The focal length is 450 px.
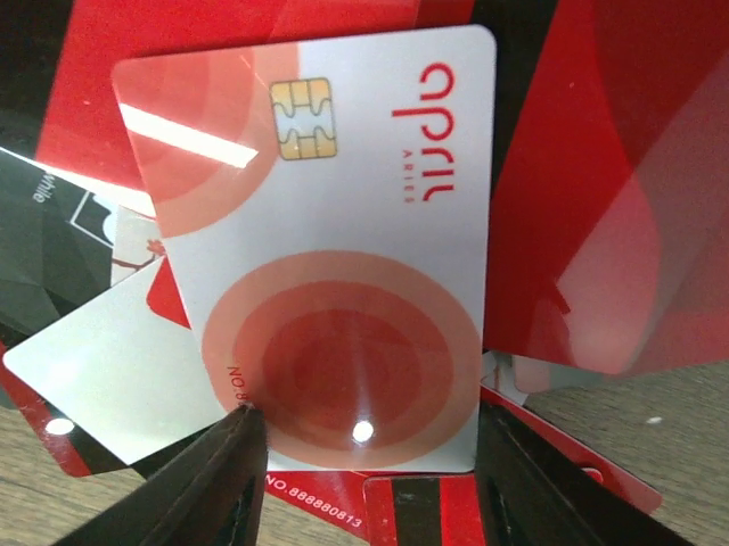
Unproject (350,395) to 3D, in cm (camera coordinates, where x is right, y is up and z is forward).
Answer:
(-0.2, -2.4, 8.6)

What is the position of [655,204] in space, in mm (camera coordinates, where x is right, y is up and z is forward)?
(48, 11, 72)

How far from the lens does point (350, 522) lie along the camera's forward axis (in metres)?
0.105

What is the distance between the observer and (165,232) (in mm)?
73

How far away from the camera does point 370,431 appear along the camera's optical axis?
0.296 feet

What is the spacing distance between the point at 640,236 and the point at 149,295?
88 mm

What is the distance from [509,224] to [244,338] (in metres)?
0.051

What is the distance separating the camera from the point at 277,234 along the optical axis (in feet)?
0.237

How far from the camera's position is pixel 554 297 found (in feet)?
0.258

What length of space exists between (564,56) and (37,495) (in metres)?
0.148

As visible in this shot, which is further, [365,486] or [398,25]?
[365,486]

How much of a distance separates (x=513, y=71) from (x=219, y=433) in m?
0.076

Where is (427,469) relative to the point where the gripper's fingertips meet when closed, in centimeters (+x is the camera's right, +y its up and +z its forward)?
(1.3, -0.8, 0.0)

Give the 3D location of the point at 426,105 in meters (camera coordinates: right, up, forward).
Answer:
(0.009, 0.024, 0.063)

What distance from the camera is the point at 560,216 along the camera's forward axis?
7.3 centimetres

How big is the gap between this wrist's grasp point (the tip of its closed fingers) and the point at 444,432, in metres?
0.016

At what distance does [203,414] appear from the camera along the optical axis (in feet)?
0.305

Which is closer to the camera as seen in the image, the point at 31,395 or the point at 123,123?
the point at 123,123

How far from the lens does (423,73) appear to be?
0.061 metres

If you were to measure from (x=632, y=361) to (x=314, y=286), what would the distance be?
0.208ft

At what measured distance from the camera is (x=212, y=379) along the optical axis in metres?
0.087

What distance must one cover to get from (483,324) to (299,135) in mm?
46

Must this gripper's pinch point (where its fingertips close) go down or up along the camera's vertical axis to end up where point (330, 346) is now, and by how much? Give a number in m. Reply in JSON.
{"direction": "up", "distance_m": 0.021}

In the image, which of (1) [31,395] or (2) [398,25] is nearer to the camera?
(2) [398,25]

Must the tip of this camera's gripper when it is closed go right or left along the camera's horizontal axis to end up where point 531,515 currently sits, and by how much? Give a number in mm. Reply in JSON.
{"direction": "right", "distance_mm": 23}
